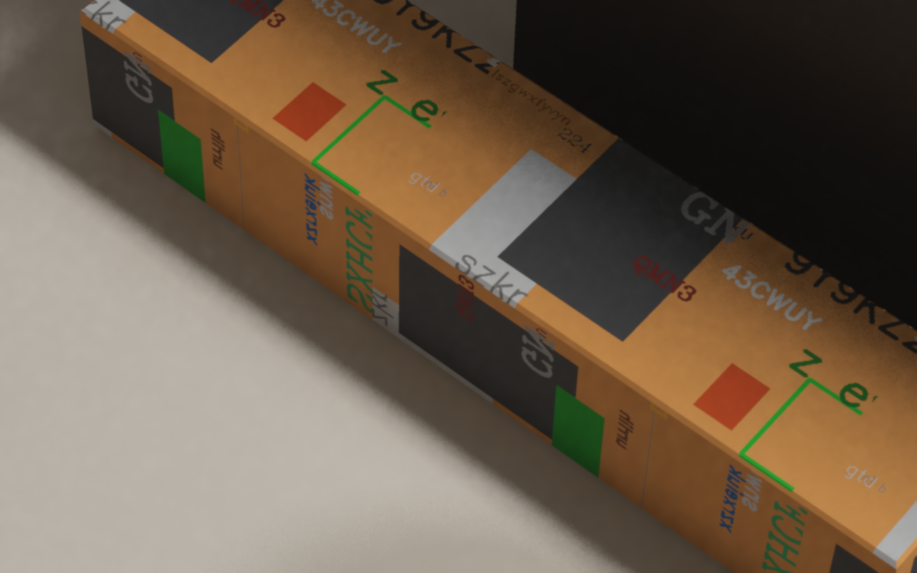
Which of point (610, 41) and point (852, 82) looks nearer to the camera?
point (852, 82)

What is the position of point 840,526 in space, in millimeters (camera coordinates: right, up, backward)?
(65, -41, -530)

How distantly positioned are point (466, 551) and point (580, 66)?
10.2 centimetres

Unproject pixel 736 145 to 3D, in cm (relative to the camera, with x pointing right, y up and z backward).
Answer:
(5.3, 2.7, -59.1)

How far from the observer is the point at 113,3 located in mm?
594

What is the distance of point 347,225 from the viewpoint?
57.8 centimetres

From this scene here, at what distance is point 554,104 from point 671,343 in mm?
58

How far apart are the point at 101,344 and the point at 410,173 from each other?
7.1 cm

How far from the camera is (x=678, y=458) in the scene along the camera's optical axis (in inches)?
21.70

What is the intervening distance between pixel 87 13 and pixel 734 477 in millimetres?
155

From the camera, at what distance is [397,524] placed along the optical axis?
0.57 metres

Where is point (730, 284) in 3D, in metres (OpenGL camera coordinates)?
(0.049, 0.000, -0.559)

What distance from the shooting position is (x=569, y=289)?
0.56 meters

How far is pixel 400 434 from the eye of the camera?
0.58 metres

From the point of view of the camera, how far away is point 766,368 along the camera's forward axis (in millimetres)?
548

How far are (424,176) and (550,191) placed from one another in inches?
0.92

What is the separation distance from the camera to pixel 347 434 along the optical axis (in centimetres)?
58.2

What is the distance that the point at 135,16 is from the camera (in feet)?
1.94

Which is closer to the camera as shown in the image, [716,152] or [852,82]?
[852,82]

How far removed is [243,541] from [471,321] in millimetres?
58
